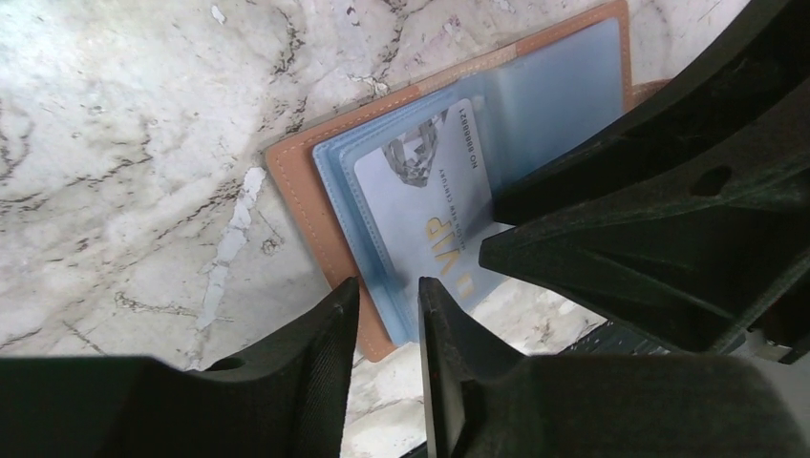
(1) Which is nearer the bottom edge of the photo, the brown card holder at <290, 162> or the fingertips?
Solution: The fingertips
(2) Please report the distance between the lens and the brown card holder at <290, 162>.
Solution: 14 cm
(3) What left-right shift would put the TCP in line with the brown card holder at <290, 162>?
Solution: Left: 3 cm
